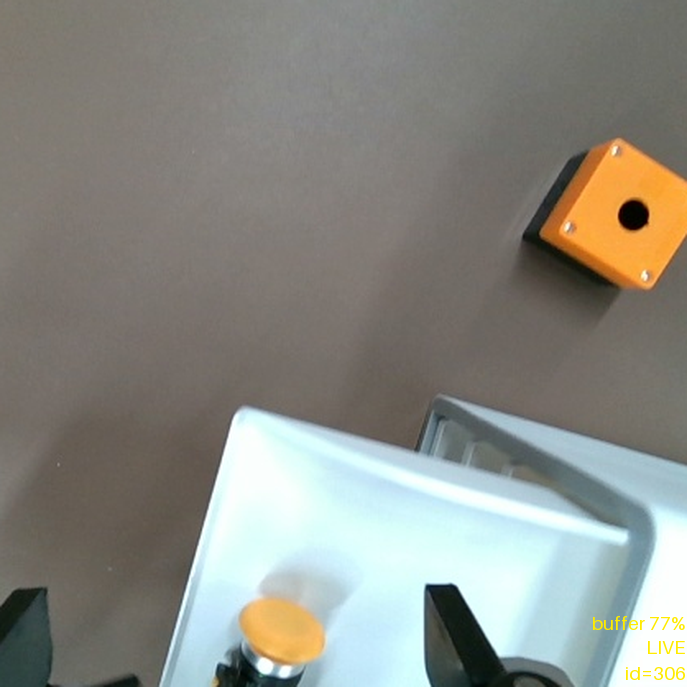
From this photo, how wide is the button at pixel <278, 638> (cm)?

3.8

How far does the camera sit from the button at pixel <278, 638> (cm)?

26.2

